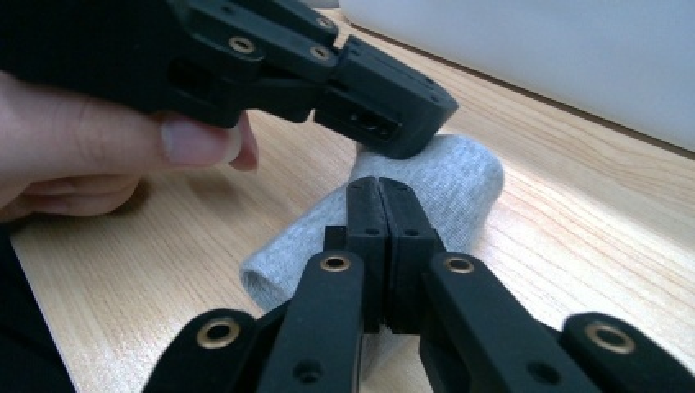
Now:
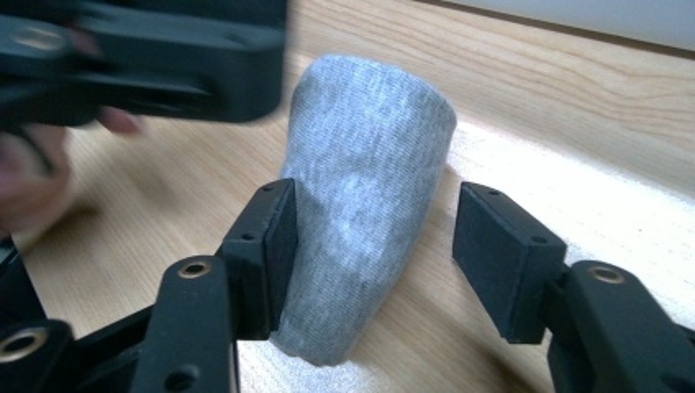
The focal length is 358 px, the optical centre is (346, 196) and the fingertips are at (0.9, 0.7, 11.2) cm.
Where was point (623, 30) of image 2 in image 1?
[617, 117]
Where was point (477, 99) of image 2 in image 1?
[505, 144]
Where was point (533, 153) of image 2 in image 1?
[552, 191]
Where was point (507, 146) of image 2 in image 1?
[530, 183]
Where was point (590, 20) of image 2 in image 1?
[593, 106]
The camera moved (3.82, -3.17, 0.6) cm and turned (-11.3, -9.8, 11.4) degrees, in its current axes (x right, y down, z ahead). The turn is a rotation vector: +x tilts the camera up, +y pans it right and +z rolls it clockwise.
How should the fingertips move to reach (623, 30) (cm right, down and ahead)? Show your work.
Match in image 1: (617, 117)
Lens distortion: small
Without the rotation = (617, 117) rotated by (11.3, 9.8, -11.4) degrees = (726, -58)
Parallax in x = 726 - 623 = 103 px
Pixels from centre = 726 - 346 = 380 px
Depth = (focal length × move right - pixels from centre × move ahead) / parallax = (358 × 3.82 - 380 × 0.6) / 103 = (1367.56 - 228) / 103 = 1139.56 / 103 = 11.1 cm
Right of the camera = (x - centre x) × depth / focal length = (623 - 346) × 11.1 / 358 = 8.6 cm
Down from the camera = (y - centre y) × depth / focal length = (30 - 196) × 11.1 / 358 = -5.1 cm
Offset = (right, down, depth) - fingertips = (8.6, -5.1, 11.1) - (0.9, 0.7, 11.2) = (7.7, -5.8, -0.1) cm
Is that point where the fingertips would close? no
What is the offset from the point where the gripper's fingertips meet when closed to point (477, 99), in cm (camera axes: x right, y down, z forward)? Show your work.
Match in image 1: (505, 144)
Lens distortion: small
Without the rotation = (505, 144) rotated by (11.3, 9.8, -11.4) degrees = (574, 17)
Parallax in x = 574 - 477 = 97 px
Pixels from centre = 574 - 346 = 228 px
Depth = (focal length × move right - pixels from centre × move ahead) / parallax = (358 × 3.82 - 228 × 0.6) / 97 = (1367.56 - 136.8) / 97 = 1230.76 / 97 = 12.7 cm
Right of the camera = (x - centre x) × depth / focal length = (477 - 346) × 12.7 / 358 = 4.6 cm
Down from the camera = (y - centre y) × depth / focal length = (99 - 196) × 12.7 / 358 = -3.4 cm
Offset = (right, down, depth) - fingertips = (4.6, -3.4, 12.7) - (0.9, 0.7, 11.2) = (3.7, -4.1, 1.5) cm
Is that point where the fingertips would close? no
